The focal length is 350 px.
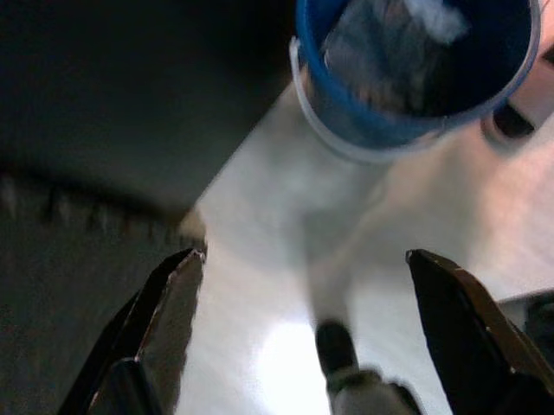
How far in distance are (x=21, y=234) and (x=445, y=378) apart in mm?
316

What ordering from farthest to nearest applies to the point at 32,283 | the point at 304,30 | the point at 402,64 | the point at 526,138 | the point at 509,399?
the point at 526,138 > the point at 402,64 > the point at 304,30 > the point at 32,283 > the point at 509,399

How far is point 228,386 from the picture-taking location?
0.66 metres

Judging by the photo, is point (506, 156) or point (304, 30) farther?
point (506, 156)

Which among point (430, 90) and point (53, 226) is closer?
point (53, 226)

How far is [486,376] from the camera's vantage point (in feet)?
0.24

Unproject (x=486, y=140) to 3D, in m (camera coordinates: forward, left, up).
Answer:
(0.704, -0.412, 0.131)

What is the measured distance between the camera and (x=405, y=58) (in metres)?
0.58

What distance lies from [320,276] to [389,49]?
1.363ft

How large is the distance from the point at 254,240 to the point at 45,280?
0.40 metres

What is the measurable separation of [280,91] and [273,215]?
25.2cm

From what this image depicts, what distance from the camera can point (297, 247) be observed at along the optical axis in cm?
68.5

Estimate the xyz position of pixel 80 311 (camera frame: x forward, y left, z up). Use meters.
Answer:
(0.373, 0.212, -0.112)

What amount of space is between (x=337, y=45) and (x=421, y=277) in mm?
551

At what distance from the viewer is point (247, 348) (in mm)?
665

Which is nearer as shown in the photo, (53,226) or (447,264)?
(447,264)

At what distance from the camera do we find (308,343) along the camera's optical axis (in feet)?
2.19

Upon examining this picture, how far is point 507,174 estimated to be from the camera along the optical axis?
69.7cm

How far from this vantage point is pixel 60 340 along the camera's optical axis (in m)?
0.35

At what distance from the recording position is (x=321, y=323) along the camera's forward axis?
668 millimetres

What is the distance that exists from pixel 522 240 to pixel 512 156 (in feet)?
0.55

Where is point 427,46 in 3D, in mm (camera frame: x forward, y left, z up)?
(575, -240, 261)

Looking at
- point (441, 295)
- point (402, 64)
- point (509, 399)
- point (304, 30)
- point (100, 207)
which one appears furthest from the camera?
point (402, 64)
